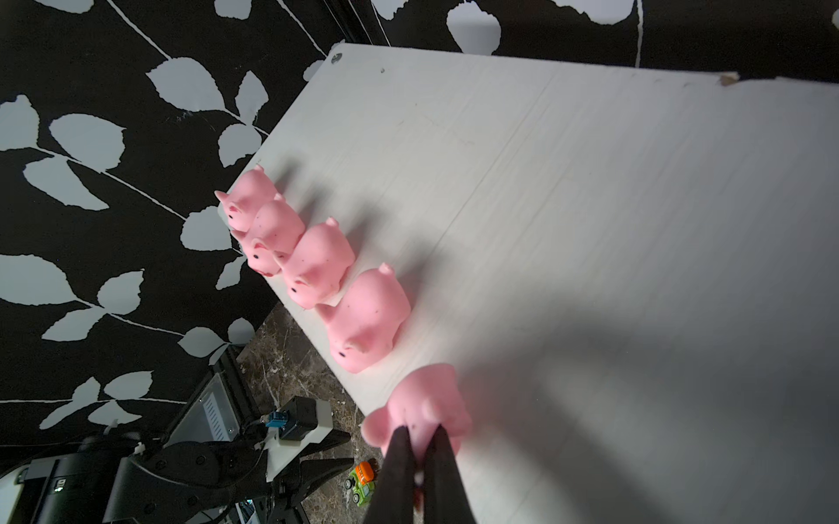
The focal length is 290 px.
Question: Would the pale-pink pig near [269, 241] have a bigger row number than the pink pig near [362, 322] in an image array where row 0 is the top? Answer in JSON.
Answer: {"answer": "no"}

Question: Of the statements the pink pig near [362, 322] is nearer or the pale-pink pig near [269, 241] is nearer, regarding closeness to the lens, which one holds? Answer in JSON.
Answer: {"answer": "the pink pig is nearer"}

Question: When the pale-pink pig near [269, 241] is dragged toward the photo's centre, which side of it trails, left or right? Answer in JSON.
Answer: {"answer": "left"}

